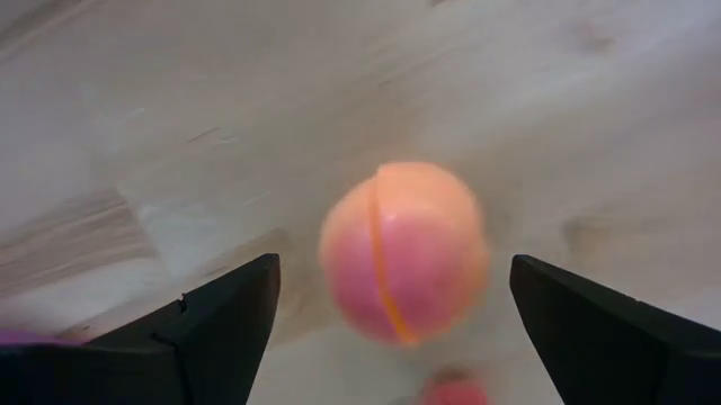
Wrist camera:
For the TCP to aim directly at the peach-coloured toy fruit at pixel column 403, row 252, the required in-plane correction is 0.1 cm to the right and 0.8 cm up.
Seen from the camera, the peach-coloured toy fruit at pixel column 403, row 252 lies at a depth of 10.3 cm.
